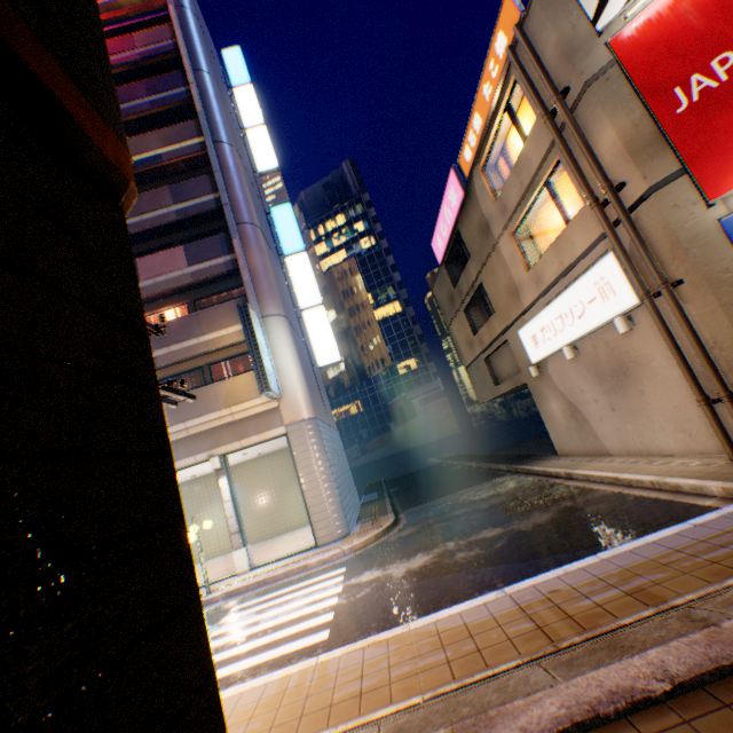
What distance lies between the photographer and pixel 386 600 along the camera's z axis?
6941 mm

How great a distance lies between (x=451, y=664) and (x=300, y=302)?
18.2 m

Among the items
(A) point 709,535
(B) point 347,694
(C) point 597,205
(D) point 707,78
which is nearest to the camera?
(B) point 347,694

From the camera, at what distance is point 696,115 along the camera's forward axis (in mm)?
7156

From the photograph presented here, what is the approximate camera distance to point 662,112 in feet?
24.6

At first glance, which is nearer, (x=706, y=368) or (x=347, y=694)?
(x=347, y=694)

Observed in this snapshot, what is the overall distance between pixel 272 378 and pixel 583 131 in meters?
11.3

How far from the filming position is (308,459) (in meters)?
13.6

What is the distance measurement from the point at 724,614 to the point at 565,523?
489 cm

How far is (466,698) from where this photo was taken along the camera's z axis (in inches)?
131

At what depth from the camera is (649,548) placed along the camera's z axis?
512cm

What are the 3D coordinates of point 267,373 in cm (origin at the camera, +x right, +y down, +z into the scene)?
(-337, 25, 1248)

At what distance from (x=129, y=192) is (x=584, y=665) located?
17.2 ft

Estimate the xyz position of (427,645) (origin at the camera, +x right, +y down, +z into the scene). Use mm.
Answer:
(767, 3493, 4590)

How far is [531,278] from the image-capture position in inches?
516

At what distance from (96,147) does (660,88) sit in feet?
33.7

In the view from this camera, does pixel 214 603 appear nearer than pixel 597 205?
No

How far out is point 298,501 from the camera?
20375 millimetres

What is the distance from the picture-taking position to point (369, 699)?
3949 millimetres

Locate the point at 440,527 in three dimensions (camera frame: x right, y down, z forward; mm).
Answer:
(2206, 4806, 10945)

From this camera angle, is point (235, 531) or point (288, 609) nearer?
point (288, 609)

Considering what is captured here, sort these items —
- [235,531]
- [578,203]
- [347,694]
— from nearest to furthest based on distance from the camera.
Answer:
[347,694] < [578,203] < [235,531]

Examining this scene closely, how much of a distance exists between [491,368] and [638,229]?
1227 centimetres
